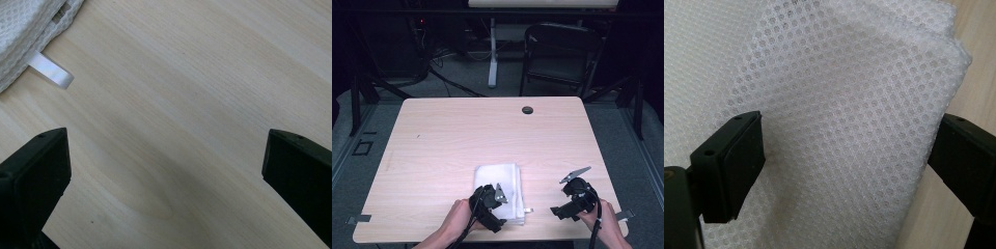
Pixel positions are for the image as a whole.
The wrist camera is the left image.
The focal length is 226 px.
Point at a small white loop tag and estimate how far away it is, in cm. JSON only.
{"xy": [51, 70], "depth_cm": 15.2}
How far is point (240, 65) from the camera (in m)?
0.15
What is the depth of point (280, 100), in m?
0.14
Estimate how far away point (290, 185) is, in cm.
8.1
